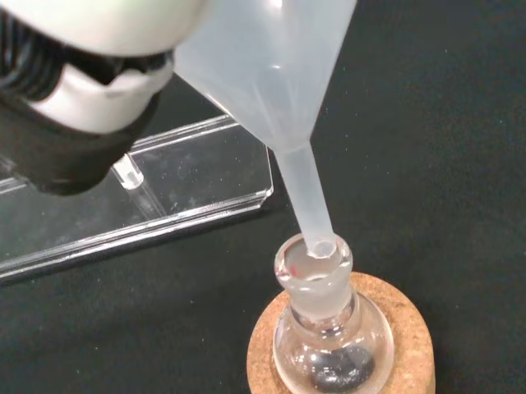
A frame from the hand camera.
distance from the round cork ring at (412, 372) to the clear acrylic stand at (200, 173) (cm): 20
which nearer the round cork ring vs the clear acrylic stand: round cork ring
